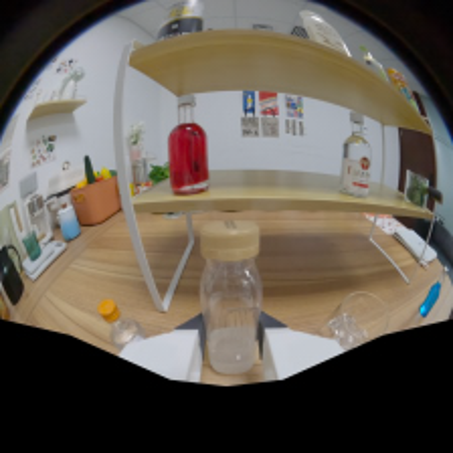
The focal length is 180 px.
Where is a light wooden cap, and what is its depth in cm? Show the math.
Location: (229, 239)
Edge pixels: (201, 240), (257, 240)
Size in pixels = 257 - 201 = 56 px
True size ~ 2.9 cm
Depth = focal length * true size / size in pixels = 180 * 2.9 / 56 = 9.3 cm
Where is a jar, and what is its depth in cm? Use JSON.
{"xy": [229, 286], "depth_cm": 8.9}
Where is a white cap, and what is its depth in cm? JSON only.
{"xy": [189, 100], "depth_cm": 13.1}
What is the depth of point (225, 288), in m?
0.09
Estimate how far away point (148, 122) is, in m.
1.43
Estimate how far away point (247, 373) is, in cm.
13.9
